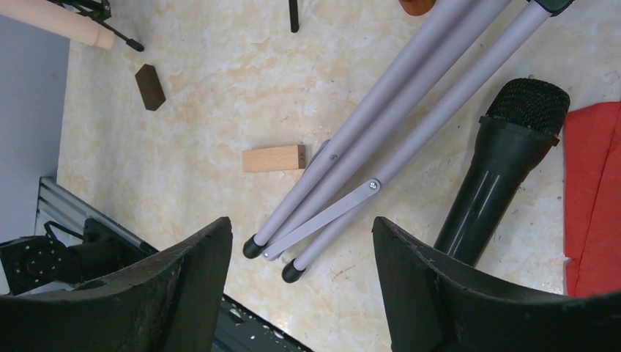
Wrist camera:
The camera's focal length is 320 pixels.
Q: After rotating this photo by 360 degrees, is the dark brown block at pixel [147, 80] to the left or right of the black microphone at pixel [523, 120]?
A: left
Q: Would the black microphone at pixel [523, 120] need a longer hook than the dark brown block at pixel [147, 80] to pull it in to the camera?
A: no
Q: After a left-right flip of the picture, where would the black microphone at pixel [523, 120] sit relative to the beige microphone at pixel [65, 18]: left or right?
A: left
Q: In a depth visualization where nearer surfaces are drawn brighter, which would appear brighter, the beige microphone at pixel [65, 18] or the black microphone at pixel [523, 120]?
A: the black microphone
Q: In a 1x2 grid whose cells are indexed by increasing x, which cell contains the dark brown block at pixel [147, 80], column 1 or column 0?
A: column 0
